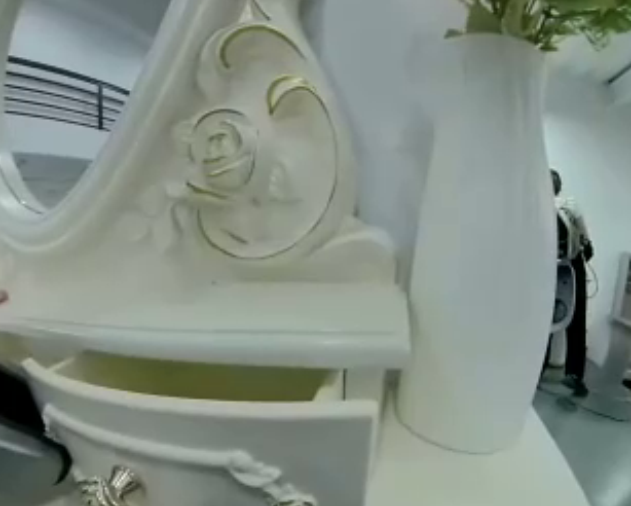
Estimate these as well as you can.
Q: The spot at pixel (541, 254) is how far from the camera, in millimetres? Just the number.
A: 159
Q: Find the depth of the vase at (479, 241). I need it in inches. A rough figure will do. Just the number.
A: 7
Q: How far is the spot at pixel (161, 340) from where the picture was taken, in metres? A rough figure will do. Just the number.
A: 0.11
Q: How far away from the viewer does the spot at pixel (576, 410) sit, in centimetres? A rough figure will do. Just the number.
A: 138
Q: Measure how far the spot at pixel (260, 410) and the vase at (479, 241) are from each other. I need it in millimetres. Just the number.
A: 154
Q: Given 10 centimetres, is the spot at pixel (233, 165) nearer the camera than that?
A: No
